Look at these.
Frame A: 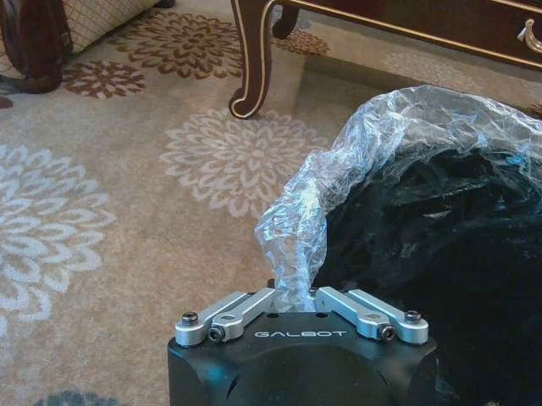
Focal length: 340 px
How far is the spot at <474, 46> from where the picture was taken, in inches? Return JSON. {"value_in": 28.6}
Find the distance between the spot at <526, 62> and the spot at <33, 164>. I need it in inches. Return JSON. {"value_in": 42.3}
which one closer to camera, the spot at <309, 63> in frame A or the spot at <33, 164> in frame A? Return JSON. {"value": "spot at <33, 164> in frame A"}
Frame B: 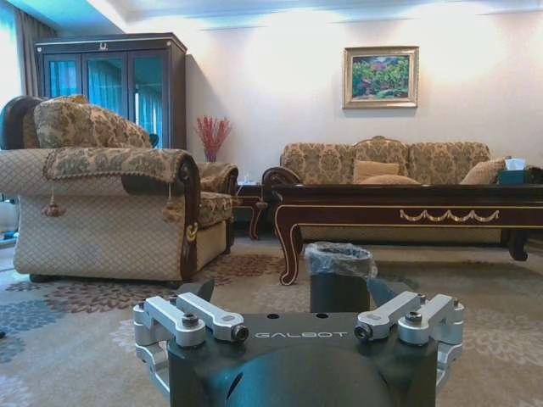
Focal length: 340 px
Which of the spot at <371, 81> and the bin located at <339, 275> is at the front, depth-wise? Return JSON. {"value": "bin located at <339, 275>"}
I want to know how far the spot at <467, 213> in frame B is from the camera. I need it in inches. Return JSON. {"value_in": 63.0}
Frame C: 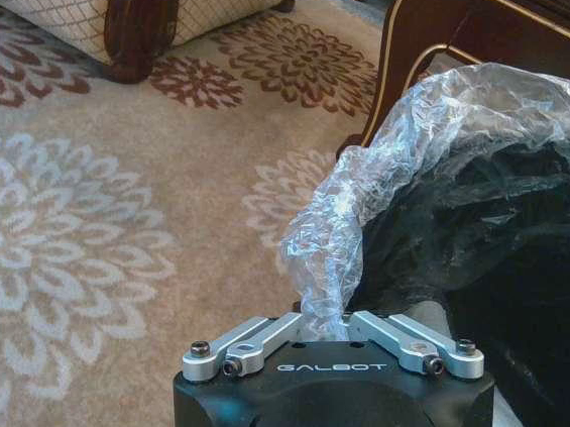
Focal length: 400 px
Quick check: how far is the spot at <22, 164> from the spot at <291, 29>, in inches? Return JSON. {"value_in": 40.5}
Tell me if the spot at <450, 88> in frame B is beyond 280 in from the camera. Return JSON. {"value": false}
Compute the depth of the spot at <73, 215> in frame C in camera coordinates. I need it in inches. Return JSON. {"value_in": 23.2}
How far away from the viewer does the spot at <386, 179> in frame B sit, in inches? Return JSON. {"value_in": 113.8}
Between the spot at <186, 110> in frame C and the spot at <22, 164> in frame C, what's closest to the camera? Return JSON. {"value": "spot at <22, 164> in frame C"}
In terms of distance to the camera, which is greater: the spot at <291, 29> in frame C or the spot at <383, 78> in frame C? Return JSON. {"value": "spot at <291, 29> in frame C"}
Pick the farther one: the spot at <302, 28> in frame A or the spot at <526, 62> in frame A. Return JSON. {"value": "spot at <302, 28> in frame A"}
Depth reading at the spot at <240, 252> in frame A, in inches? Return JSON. {"value_in": 24.6}
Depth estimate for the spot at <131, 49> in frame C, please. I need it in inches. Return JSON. {"value_in": 30.7}
